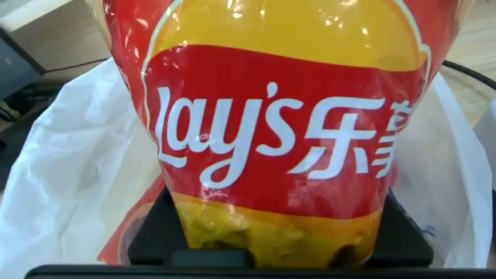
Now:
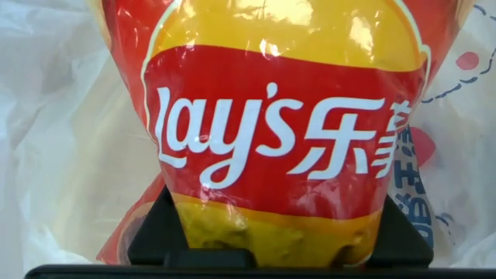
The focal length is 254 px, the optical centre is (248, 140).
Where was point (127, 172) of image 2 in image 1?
hidden
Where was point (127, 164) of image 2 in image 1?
hidden
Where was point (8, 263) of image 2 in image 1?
out of view
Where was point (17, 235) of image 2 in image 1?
out of view
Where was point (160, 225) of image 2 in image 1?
on the gripper
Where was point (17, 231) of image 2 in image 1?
out of view
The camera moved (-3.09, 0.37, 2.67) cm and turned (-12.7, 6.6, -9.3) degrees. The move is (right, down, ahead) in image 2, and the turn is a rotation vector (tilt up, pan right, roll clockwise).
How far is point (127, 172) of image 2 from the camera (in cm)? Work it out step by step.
Match in image 1: hidden, so can't triangulate
Depth ≈ 22.0 cm
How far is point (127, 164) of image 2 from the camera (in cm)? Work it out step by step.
Match in image 1: hidden, so can't triangulate
Depth ≈ 22.3 cm
